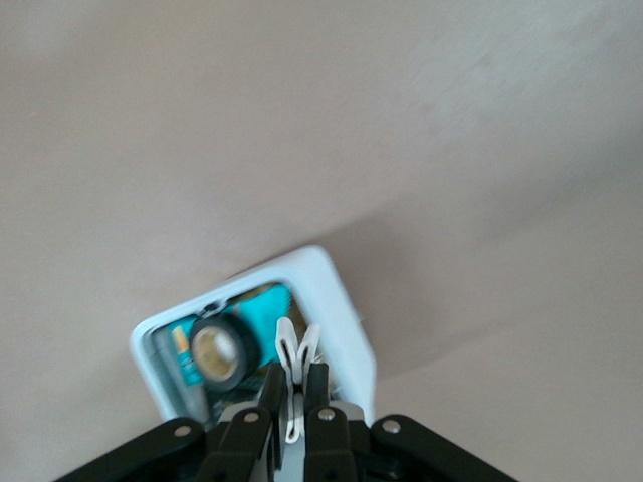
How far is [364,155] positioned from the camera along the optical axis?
350 mm

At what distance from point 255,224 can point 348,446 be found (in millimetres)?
297

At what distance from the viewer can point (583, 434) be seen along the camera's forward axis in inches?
14.15

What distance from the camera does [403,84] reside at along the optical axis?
333 millimetres

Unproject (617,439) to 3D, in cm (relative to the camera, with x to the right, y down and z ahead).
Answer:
(26.9, 18.1, 35.4)

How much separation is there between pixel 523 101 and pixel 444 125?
66mm

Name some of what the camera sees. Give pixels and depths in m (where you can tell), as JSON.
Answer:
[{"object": "ring", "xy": [216, 351]}, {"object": "bin", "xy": [341, 302], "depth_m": 0.342}]

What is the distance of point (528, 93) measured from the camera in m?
0.319

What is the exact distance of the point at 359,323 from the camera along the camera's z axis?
0.378m

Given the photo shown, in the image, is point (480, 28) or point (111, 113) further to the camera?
point (111, 113)

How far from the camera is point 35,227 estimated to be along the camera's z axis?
0.422m

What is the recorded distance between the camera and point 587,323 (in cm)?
34.2

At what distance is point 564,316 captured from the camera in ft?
1.130

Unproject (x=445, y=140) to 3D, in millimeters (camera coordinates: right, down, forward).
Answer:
(105, -89, 335)

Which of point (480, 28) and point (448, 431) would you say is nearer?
point (480, 28)

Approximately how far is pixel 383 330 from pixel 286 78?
252 mm

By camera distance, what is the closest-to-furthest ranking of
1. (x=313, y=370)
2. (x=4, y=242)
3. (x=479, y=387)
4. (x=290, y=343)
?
1. (x=313, y=370)
2. (x=290, y=343)
3. (x=479, y=387)
4. (x=4, y=242)

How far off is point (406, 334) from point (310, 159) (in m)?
0.190
